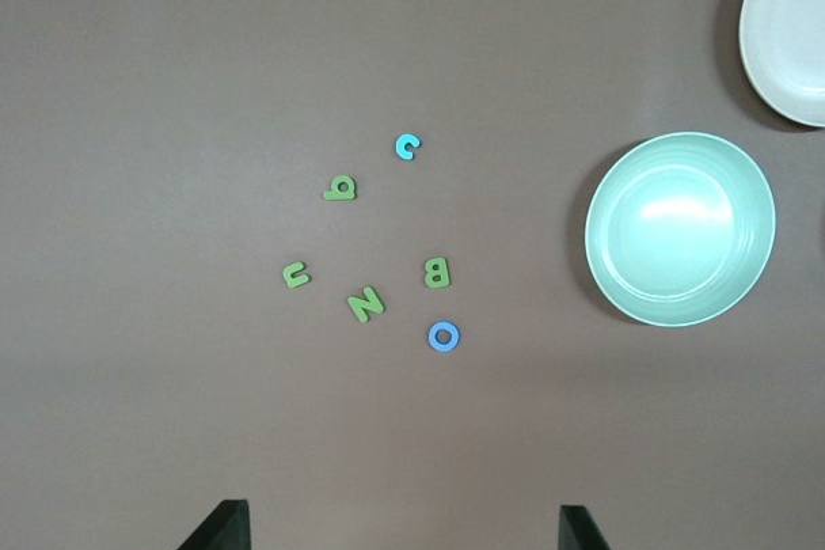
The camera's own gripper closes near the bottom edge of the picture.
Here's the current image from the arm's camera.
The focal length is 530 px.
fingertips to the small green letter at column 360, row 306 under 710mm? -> Yep
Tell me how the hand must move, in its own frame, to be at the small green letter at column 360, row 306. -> Left 76mm, up 54mm, forward 418mm
